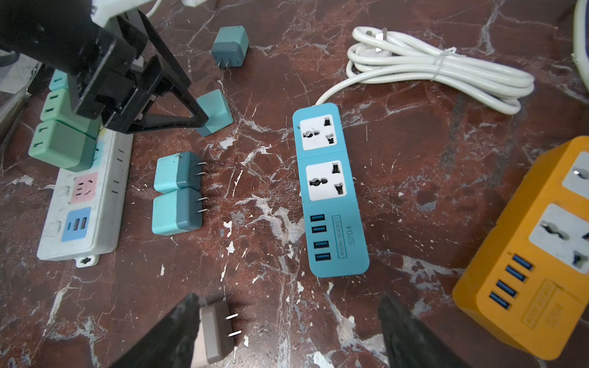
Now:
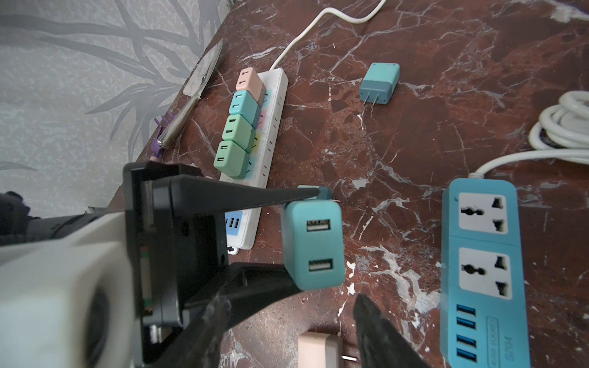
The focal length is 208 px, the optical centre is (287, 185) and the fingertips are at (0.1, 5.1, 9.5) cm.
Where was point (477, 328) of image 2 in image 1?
[327, 229]
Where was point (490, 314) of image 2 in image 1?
[334, 213]
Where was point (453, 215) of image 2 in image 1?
[298, 141]
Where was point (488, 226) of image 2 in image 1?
[323, 141]
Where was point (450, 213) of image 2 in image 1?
[296, 140]
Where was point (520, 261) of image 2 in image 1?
[348, 163]
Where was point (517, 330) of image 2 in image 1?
[354, 217]
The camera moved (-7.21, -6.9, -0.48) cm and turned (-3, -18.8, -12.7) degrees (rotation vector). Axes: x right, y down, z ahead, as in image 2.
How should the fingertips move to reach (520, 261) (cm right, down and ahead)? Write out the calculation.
Same point in image 1: (348, 163)
Lens distortion: small
With the camera's turn undone = (348, 163) rotated by (3, 18.8, 12.7) degrees = (439, 172)
Disparity in y = 172 - 261 = -89 px
Pixels from centre = 172 - 185 = -13 px
Depth = (focal length * move down - pixels from centre * move ahead) / disparity = (208 * (-6.9) - (-13) * (-0.48)) / (-89) = (-1435.2 - 6.24) / (-89) = -1441.44 / (-89) = 16.2 cm
Right of the camera ~ 18.3 cm
Down from the camera ~ 5.6 cm
Offset = (right, down, depth) - fingertips = (18.3, 5.6, 16.2) - (0.1, 5.1, 9.5) = (18.2, 0.5, 6.7) cm
Is that point where the fingertips would close? no
